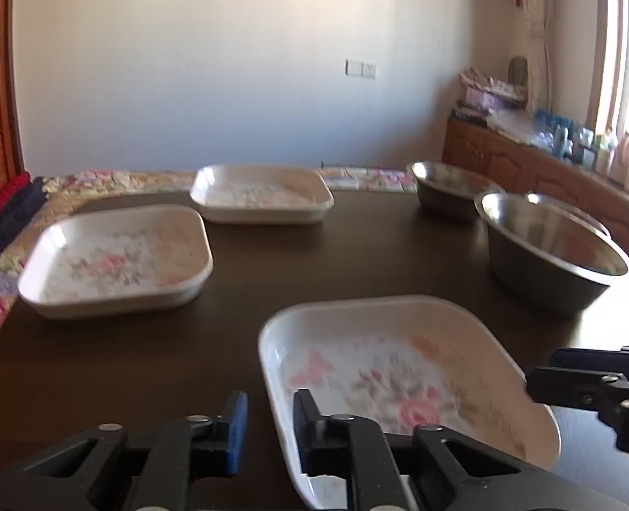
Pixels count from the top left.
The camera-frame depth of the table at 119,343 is 22 cm.
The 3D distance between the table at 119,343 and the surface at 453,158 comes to 234 cm.
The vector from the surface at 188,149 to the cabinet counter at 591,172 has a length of 198 cm.
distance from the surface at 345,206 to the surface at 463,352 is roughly 26 cm
